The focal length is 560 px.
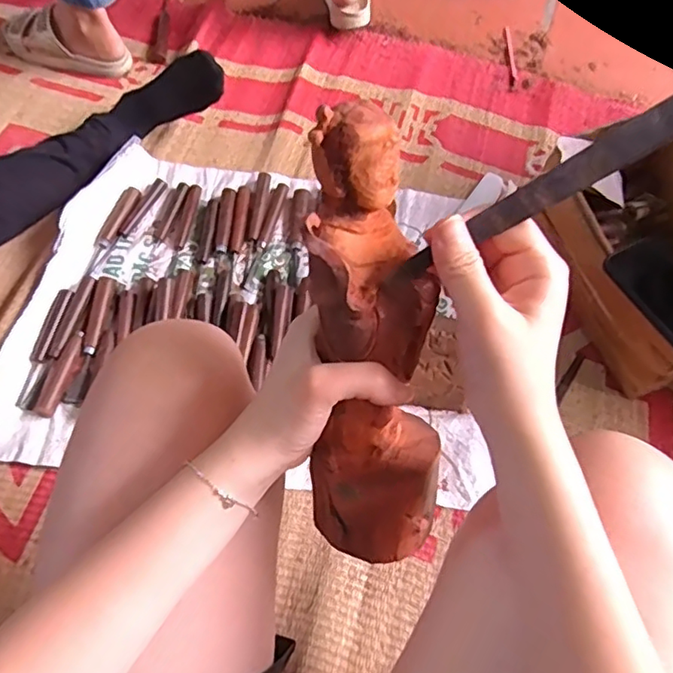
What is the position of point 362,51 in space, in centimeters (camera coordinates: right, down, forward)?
(4.7, -52.0, 102.2)

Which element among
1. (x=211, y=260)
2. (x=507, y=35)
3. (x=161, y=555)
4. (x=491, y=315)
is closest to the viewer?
(x=491, y=315)

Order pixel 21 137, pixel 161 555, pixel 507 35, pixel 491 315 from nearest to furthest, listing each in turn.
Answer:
pixel 491 315 < pixel 161 555 < pixel 21 137 < pixel 507 35

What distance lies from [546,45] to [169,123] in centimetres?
70.4

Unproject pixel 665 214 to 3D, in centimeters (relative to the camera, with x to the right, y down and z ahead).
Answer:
(49.5, -18.3, 84.2)

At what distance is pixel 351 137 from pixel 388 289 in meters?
0.074

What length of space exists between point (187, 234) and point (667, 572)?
70.8cm

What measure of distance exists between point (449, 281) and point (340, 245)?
5.7 cm

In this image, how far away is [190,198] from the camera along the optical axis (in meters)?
0.842

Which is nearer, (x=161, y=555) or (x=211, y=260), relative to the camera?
(x=161, y=555)

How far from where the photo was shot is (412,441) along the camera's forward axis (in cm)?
35.9

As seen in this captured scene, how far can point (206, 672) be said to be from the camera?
35.2 cm

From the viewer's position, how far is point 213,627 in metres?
0.361

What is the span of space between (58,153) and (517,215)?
29.28 inches

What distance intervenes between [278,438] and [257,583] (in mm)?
149

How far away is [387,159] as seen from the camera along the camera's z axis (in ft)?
0.882

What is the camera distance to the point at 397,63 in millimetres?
1011

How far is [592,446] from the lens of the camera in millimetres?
352

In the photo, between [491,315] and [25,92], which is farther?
[25,92]

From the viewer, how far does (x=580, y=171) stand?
0.859ft

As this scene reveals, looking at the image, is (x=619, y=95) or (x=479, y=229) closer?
(x=479, y=229)

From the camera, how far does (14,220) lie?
78.9cm

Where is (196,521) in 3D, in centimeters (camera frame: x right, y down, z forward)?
(-7.7, 10.1, 30.5)
